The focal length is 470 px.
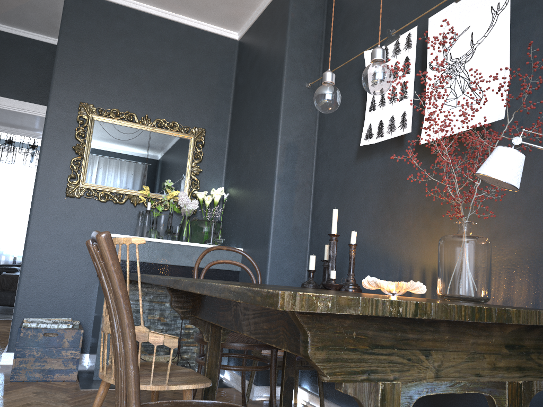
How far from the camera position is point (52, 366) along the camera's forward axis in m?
2.97

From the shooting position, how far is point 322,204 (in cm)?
317

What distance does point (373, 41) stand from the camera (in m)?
2.87

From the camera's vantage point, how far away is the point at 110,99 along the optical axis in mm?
3865

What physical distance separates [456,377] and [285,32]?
2.87 metres

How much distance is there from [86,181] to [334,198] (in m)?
1.99

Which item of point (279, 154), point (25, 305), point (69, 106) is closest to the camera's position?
point (279, 154)

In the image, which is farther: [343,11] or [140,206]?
[140,206]

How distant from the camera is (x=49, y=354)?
117 inches

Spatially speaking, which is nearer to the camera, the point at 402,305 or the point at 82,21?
the point at 402,305

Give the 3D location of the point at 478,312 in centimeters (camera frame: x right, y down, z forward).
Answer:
(40, 20, 92)

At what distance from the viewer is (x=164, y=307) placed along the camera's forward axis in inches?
151

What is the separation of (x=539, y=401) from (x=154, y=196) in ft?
10.1

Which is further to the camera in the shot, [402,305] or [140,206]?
[140,206]

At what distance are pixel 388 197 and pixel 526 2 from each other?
1069 mm

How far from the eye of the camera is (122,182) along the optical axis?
3821 millimetres

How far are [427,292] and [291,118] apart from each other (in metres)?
1.63

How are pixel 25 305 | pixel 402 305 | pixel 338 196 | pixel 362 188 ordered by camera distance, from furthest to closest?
1. pixel 25 305
2. pixel 338 196
3. pixel 362 188
4. pixel 402 305

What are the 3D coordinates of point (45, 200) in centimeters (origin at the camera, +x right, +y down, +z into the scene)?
(-172, -8, 359)

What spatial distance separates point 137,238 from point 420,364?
3.28ft

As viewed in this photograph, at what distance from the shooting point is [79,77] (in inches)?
149

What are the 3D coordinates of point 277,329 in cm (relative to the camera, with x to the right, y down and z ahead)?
(2, 32, 129)

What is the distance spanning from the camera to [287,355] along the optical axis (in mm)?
2250
